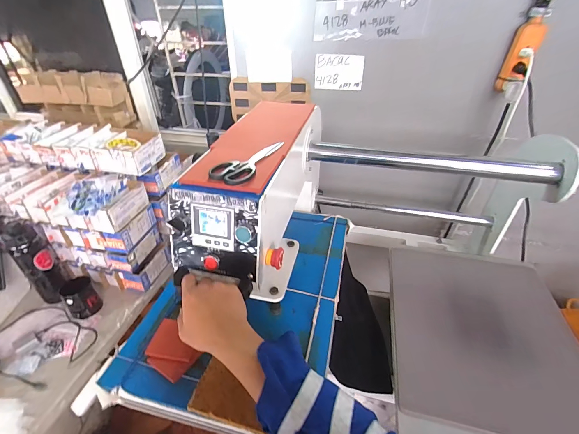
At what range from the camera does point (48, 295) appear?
0.942 metres

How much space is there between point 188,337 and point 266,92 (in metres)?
0.908

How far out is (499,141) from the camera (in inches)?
36.03

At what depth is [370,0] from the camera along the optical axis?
0.848 metres

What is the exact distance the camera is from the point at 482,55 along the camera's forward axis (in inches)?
35.50

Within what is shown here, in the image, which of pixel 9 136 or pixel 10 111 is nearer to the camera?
pixel 9 136

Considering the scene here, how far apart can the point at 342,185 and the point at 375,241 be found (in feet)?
1.848

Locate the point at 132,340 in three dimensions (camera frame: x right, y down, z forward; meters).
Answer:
(-0.331, 0.261, 0.624)

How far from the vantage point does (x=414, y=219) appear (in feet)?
4.226

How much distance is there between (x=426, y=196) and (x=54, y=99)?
5.198ft

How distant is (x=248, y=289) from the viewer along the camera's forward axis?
1.635 feet

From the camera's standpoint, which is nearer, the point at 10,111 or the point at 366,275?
the point at 366,275

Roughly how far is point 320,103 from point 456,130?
49.3 centimetres

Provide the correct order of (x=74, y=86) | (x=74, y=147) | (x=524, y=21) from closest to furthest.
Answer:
(x=524, y=21)
(x=74, y=147)
(x=74, y=86)

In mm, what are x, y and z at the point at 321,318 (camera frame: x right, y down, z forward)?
(71, 223, 649)

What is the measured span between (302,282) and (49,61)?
222.4cm

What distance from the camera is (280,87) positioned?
3.461ft

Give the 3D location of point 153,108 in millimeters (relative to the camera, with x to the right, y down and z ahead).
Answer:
(-598, -476, 1294)

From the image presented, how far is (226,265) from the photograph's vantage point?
494 mm

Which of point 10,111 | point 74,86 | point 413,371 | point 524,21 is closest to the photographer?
point 413,371

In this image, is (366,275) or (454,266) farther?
(366,275)

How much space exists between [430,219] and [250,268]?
0.982 meters

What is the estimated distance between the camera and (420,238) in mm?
1150
